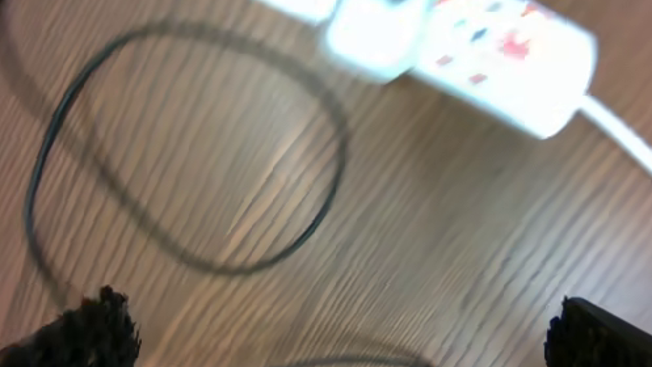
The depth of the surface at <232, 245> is 31.1 cm.
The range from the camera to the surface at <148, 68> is 29.0 cm.
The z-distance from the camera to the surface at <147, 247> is 31.9 cm.
